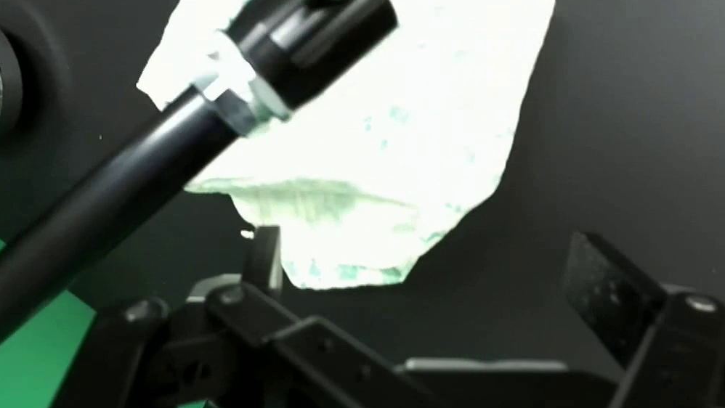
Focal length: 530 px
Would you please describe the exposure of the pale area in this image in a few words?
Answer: Overexposed, with washed-out detail
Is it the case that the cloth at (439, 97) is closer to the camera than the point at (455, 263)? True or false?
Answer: true
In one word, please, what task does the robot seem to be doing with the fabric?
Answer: Grasping
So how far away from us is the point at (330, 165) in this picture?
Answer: 26.2 centimeters
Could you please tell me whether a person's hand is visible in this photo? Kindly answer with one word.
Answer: No
